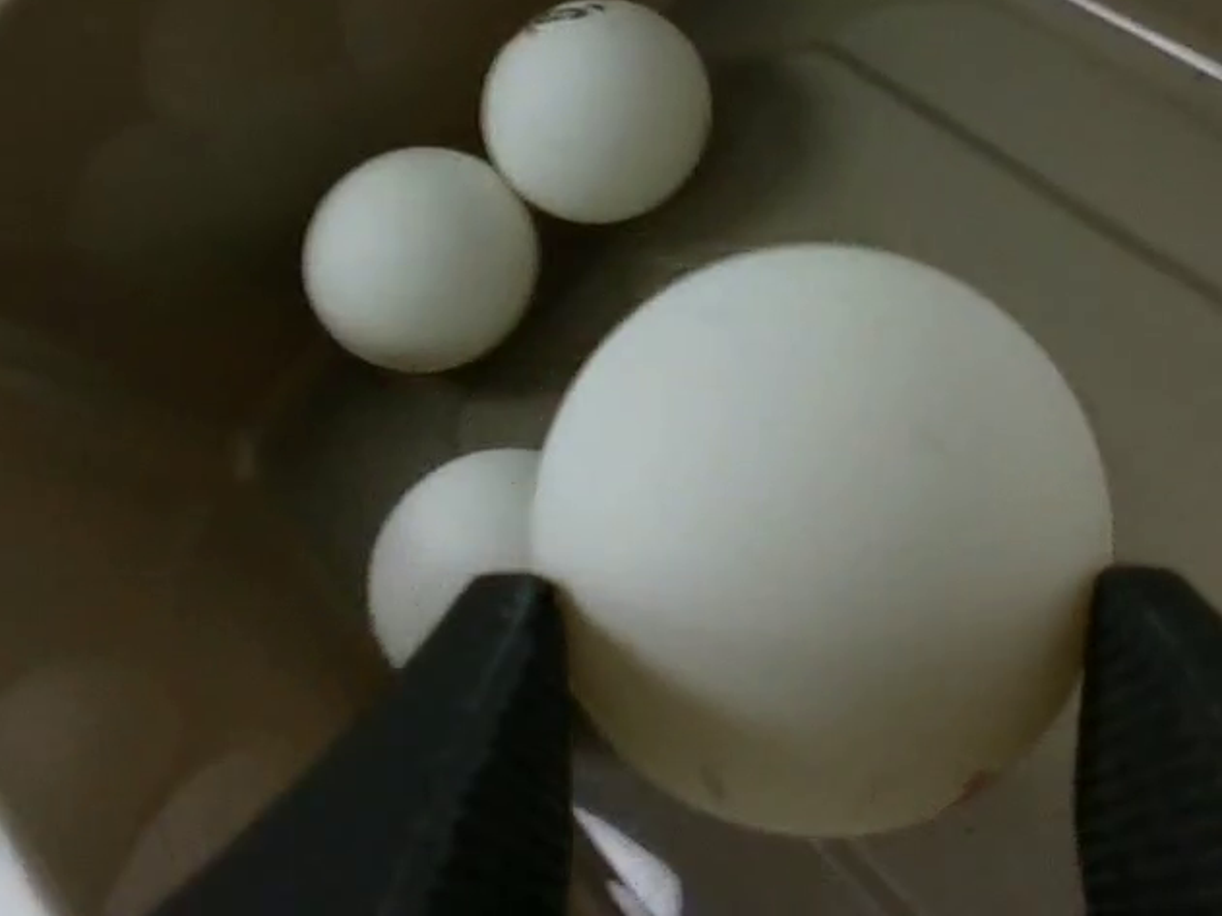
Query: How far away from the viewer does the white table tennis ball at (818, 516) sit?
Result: approx. 10.9 centimeters
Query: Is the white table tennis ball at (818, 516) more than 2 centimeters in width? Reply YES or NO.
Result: YES
